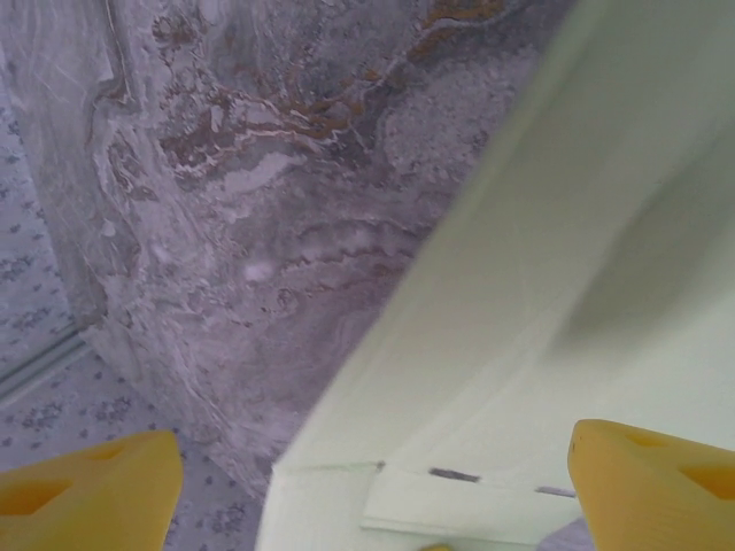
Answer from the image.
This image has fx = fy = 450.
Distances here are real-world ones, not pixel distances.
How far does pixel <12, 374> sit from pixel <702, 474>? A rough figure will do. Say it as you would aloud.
Seventy-eight centimetres

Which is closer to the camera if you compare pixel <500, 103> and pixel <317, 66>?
Pixel <500, 103>

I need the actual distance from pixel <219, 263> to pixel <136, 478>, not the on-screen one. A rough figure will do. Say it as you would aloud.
Twenty-four centimetres

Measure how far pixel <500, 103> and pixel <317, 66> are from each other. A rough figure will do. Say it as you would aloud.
Eight centimetres

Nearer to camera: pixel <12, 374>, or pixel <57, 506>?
Pixel <57, 506>

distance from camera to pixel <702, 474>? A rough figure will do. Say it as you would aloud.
Seven centimetres

